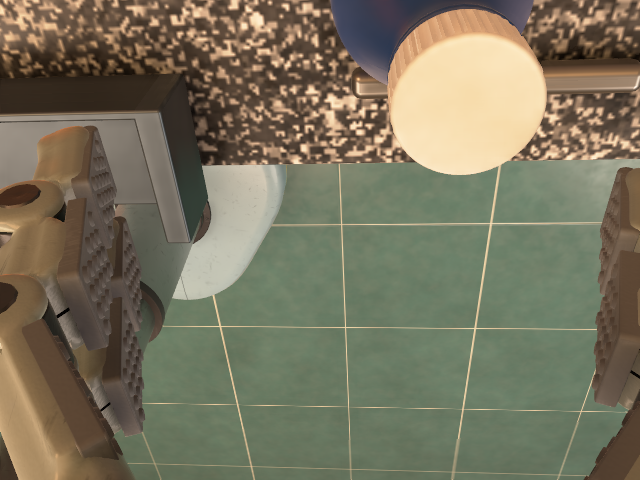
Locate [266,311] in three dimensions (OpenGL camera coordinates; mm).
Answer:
(-158, -211, -1734)

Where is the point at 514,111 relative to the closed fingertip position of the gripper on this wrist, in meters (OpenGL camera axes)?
(0.031, 0.017, 0.025)

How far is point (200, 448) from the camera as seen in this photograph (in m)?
2.191

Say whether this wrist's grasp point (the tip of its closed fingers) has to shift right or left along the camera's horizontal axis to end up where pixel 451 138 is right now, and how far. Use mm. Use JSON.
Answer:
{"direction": "right", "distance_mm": 19}

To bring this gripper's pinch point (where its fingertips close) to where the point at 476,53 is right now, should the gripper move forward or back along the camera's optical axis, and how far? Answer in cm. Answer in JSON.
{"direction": "back", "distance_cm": 3.1}

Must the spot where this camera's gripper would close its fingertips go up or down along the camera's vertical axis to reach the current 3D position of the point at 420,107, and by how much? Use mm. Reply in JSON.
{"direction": "up", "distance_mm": 18}

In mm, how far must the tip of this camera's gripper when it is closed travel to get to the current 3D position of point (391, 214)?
1362

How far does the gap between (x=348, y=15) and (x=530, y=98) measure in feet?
0.257

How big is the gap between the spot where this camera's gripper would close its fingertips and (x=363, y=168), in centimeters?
128.7

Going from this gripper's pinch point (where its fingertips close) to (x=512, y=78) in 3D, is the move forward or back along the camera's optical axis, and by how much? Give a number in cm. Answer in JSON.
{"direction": "back", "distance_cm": 2.9}

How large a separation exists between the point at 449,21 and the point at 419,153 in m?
0.027

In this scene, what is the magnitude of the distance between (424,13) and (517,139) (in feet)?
0.129

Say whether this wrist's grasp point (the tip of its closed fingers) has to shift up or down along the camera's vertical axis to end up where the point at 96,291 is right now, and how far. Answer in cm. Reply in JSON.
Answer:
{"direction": "down", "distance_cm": 1.8}

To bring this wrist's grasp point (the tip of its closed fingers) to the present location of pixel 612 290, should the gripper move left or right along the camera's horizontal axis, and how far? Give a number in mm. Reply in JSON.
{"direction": "right", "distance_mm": 45}

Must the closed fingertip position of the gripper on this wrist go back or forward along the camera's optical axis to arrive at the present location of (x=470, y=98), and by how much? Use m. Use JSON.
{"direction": "back", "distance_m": 0.026}

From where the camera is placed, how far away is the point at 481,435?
2.035m

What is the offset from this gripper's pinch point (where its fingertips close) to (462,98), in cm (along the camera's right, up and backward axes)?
(2.0, 1.9, 2.6)

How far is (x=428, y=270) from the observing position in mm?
1600

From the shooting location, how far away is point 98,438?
0.070 m

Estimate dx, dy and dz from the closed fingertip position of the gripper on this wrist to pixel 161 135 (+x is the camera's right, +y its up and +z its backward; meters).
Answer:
(-0.095, 0.047, -0.174)
